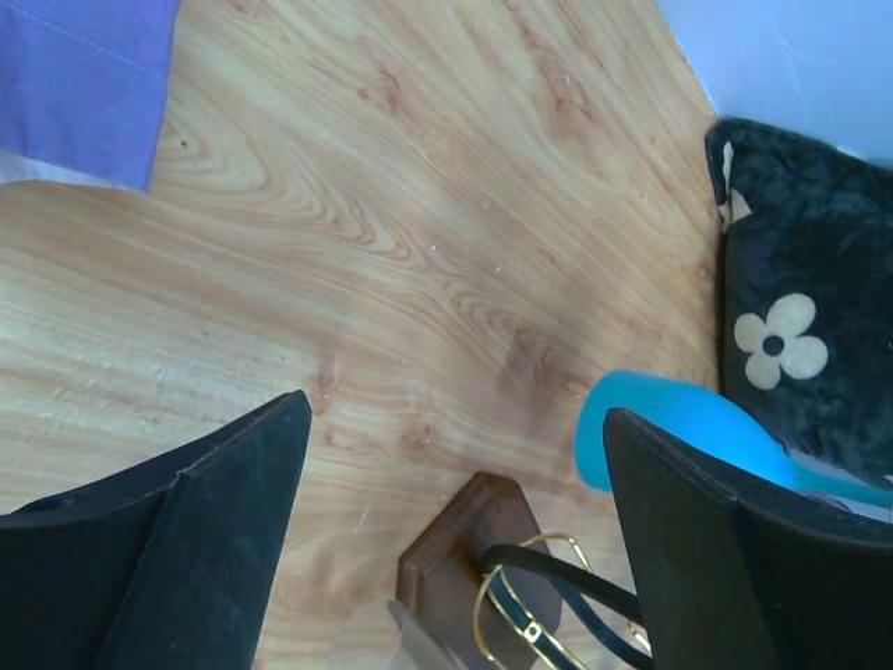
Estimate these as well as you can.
**Q: lateral offset of the purple cloth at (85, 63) from the end effector's fingertips. (Unit: millimeters)**
left 139

**What is the forward (approach-axis) distance from the jaw tips to the purple cloth (millimeters)?**
123

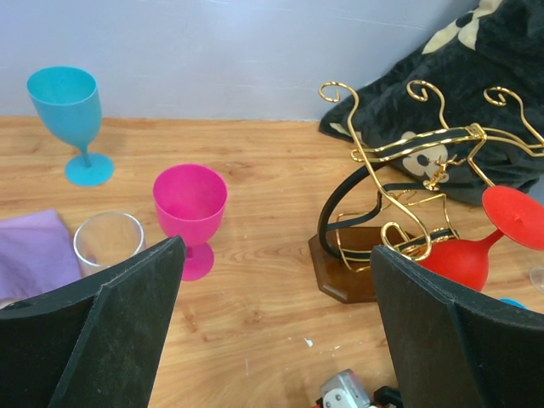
**Q: lateral offset of the purple cloth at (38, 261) from the end effector's fingertips. (Unit: millimeters)**
left 307

**What is the forward (approach-axis) distance from the jaw tips to the purple cloth (millimeters)?**
127

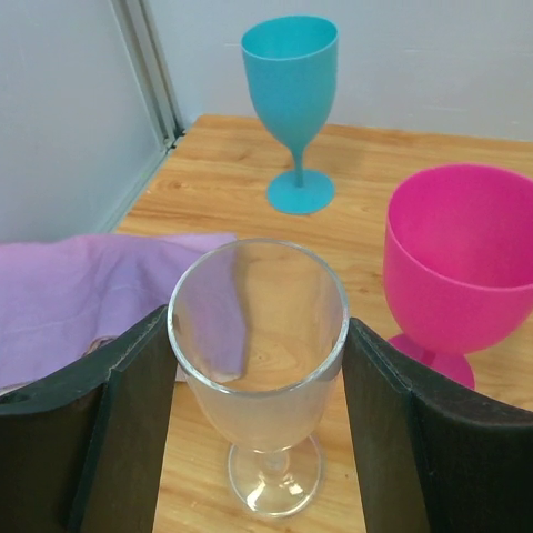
**Q: lateral offset of the purple cloth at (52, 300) from the end effector's fingertips. (Unit: millimeters)**
left 179

**What is the forward (approach-axis) distance from the jaw tips to the purple cloth (millimeters)?**
128

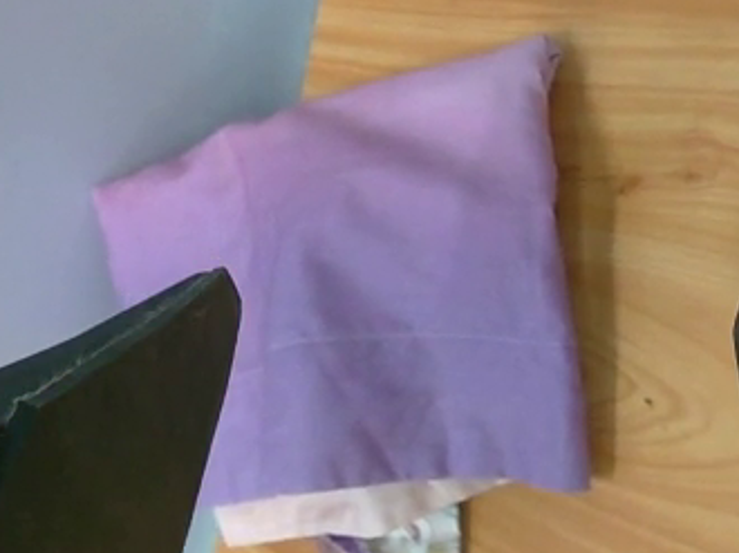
**Q: lateral offset of the purple cloth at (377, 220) from the end effector's fingertips. (Unit: millimeters)**
left 37

**What is the forward (approach-axis) distance from the jaw tips to the purple cloth (millimeters)?**
99

